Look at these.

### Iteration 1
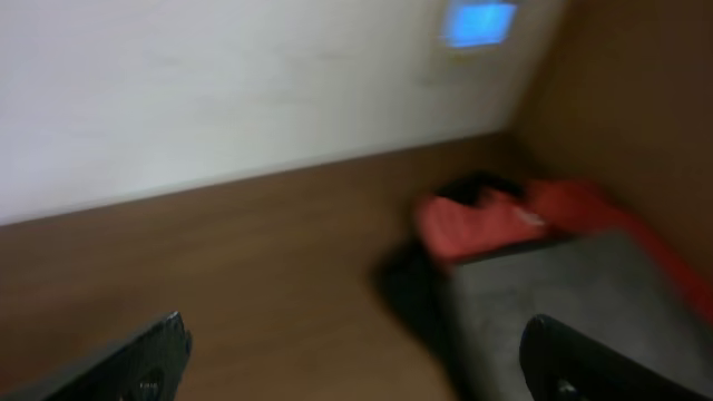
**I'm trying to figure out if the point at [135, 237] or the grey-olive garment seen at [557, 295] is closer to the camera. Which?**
The grey-olive garment seen at [557, 295].

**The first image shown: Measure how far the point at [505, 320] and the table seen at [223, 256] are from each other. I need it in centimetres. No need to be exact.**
36 centimetres.


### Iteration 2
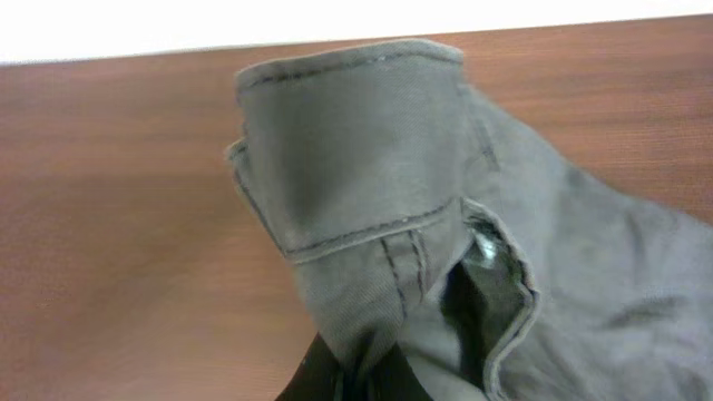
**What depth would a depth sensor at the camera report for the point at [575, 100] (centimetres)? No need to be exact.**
32 centimetres.

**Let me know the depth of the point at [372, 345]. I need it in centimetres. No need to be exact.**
7 centimetres.

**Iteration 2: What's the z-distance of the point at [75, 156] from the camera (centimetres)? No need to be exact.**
36 centimetres.


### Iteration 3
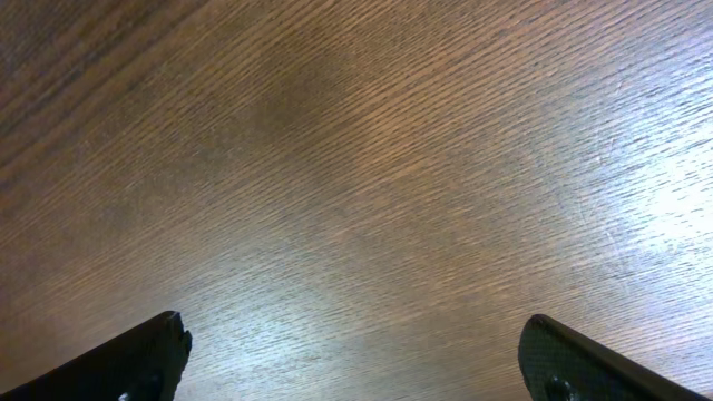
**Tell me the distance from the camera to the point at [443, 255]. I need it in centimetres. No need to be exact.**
18 centimetres.

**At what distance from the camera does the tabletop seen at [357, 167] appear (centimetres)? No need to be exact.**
17 centimetres.

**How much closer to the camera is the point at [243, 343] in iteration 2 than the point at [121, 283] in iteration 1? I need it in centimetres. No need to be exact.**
18 centimetres.

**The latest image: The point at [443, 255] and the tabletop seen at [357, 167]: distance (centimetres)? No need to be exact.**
6 centimetres.

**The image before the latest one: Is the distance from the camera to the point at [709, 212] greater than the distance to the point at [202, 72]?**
No.

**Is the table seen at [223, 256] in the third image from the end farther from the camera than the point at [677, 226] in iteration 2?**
Yes.

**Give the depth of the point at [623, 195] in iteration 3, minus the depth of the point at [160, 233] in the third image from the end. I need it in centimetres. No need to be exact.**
-36 centimetres.

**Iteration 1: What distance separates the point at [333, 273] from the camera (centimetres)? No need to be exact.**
49 centimetres.

